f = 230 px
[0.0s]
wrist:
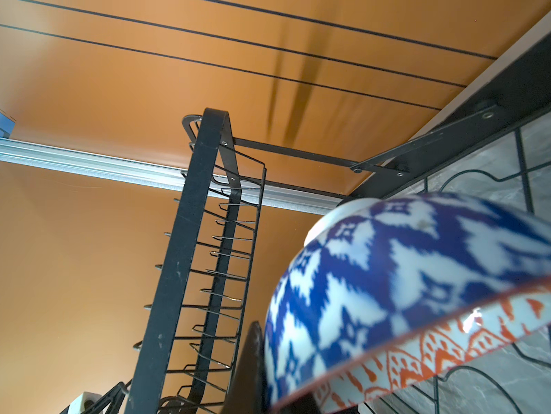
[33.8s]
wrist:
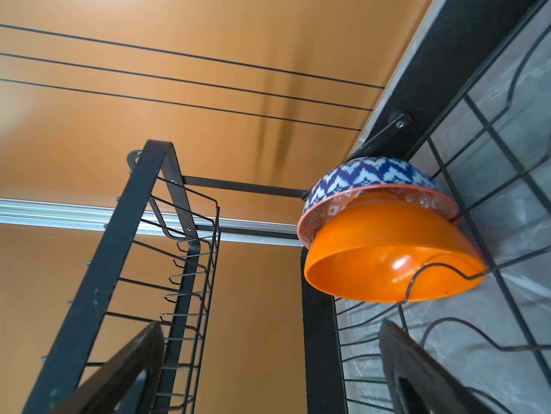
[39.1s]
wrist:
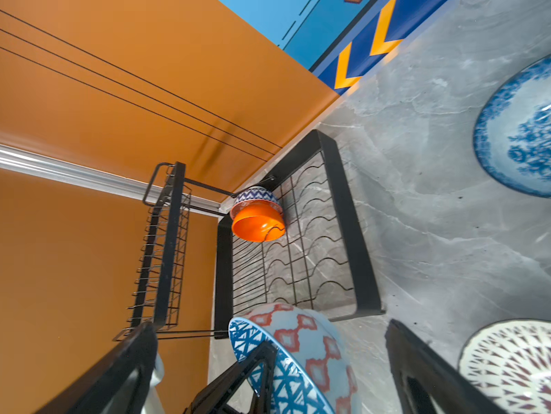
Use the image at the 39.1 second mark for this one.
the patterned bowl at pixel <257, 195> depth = 18.6 inches
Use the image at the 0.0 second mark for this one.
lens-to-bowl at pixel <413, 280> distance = 1.9 inches
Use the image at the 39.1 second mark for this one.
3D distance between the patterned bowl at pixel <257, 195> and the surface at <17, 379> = 25.5 inches
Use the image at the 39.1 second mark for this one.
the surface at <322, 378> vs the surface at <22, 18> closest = the surface at <322, 378>
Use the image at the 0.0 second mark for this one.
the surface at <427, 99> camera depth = 11.7 inches
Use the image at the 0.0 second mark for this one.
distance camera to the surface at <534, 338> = 6.3 inches
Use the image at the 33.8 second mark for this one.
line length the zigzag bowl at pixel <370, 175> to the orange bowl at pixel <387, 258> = 3.4 inches
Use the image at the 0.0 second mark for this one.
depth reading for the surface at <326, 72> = 11.0 inches
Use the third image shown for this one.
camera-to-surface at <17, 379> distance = 19.8 inches
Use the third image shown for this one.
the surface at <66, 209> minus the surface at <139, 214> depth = -4.6 inches
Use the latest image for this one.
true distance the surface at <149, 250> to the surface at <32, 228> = 14.2 inches
